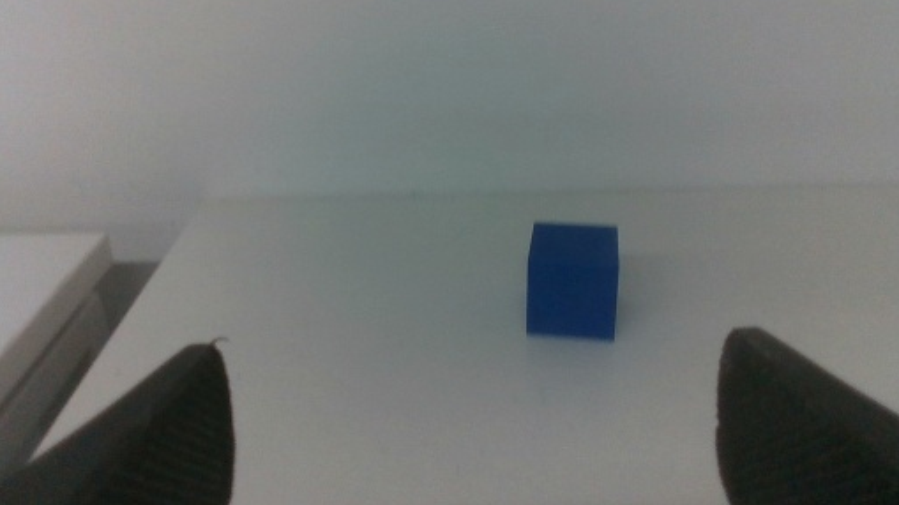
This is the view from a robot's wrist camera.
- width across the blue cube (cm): 5.1
